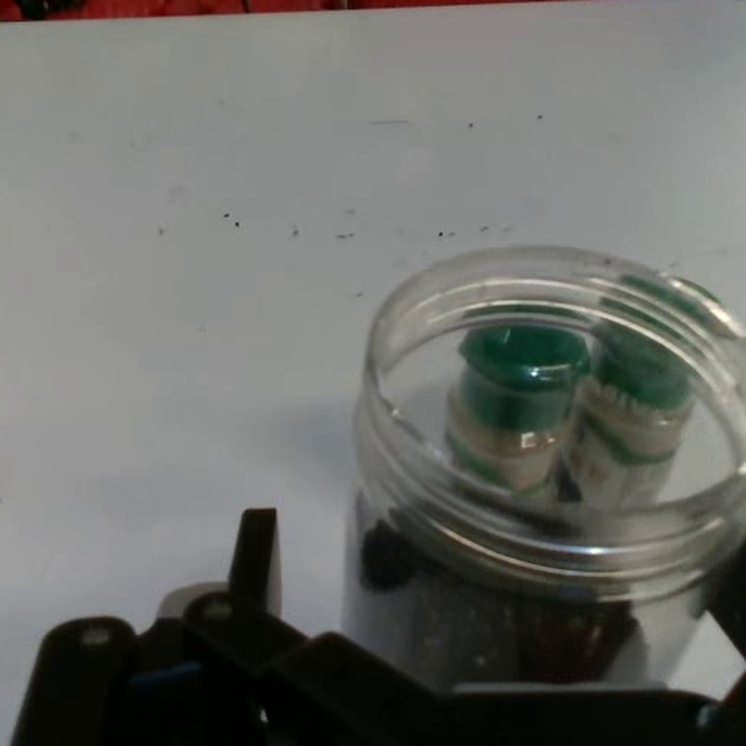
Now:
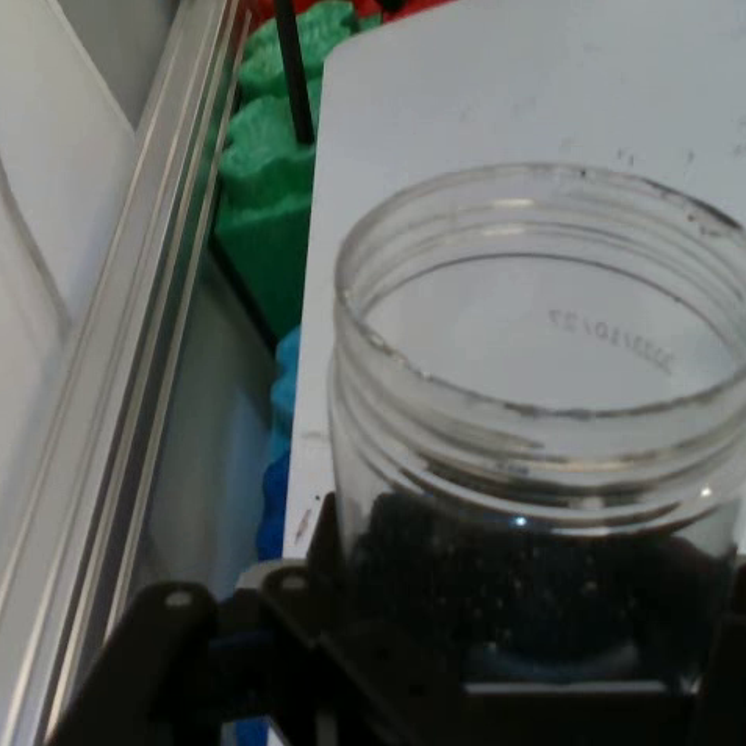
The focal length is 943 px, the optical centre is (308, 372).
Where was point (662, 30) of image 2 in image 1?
[295, 105]
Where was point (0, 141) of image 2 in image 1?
out of view
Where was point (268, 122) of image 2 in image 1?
out of view
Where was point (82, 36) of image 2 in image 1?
out of view
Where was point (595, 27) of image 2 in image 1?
[232, 85]
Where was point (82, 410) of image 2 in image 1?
out of view
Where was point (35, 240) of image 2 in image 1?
out of view
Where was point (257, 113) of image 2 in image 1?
out of view
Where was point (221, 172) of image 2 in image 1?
out of view
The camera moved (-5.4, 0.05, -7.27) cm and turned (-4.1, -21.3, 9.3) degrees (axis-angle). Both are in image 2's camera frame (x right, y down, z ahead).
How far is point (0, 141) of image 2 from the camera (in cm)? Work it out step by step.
In image 1: out of view, so can't triangulate
Depth ≈ 65.5 cm
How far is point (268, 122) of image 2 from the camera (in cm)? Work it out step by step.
In image 1: out of view, so can't triangulate
Depth ≈ 83.0 cm
